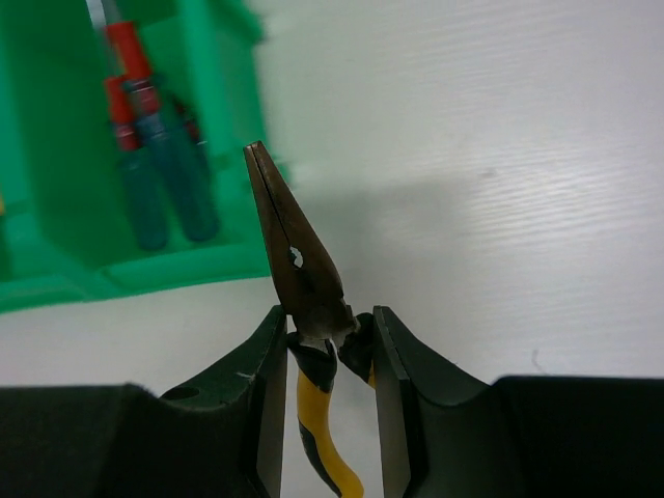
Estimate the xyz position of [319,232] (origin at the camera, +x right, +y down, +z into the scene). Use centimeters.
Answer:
(-1.1, -1.1, 24.4)

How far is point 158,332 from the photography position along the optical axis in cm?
27.8

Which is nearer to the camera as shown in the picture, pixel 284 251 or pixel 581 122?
pixel 284 251

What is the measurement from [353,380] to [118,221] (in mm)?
175

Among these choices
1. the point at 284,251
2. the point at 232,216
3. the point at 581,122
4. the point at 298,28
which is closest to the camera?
the point at 284,251

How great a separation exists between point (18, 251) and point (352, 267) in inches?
6.93

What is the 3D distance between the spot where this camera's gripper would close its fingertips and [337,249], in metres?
0.10

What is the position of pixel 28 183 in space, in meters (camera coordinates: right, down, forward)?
(-0.156, -0.035, 0.203)

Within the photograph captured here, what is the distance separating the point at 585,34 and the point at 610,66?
0.02m

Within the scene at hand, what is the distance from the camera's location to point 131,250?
259mm

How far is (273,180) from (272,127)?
13.9 cm

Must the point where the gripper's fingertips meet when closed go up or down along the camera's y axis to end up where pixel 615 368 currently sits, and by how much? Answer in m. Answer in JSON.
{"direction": "down", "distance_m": 0.038}

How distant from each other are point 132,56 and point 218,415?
8.17 inches

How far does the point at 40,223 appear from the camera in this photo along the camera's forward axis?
20.6cm

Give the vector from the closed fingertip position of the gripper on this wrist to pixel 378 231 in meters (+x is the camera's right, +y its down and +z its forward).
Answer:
(0.026, -0.035, 0.087)

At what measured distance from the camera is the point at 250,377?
8.5 centimetres

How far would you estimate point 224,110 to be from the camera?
18.0 cm

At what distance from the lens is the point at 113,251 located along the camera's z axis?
0.25 m

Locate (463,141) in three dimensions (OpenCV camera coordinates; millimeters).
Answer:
(68, -60, 221)

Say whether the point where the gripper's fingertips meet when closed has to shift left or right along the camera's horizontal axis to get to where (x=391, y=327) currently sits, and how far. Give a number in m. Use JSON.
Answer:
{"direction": "right", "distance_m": 0.018}

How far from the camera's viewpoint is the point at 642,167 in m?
0.20

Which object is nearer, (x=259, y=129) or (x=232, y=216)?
(x=232, y=216)

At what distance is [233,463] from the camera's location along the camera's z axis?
0.217 feet

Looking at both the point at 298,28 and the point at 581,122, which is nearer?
the point at 581,122

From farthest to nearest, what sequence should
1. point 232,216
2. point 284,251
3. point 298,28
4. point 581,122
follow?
point 298,28 > point 581,122 > point 232,216 > point 284,251

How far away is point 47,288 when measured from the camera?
0.24 meters

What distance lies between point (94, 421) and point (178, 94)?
262 millimetres
